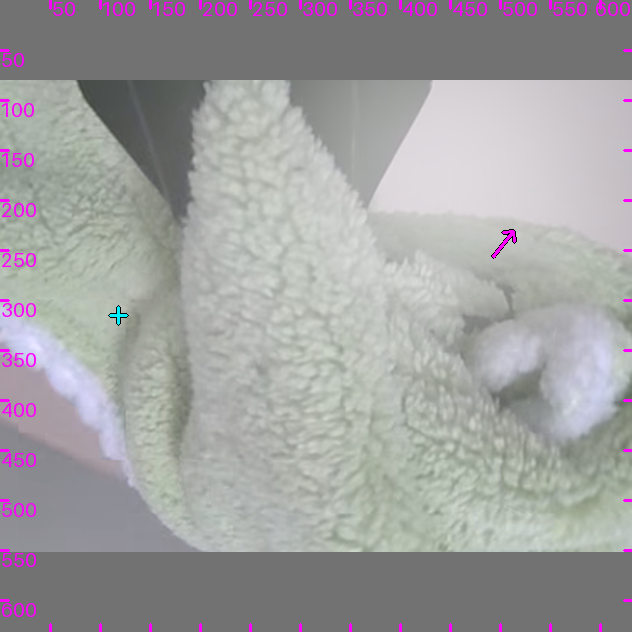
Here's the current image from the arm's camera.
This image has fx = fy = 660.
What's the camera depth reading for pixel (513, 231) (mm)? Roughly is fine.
81 millimeters
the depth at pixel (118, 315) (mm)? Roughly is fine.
110 millimeters
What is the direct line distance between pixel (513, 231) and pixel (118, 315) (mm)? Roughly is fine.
65 millimeters
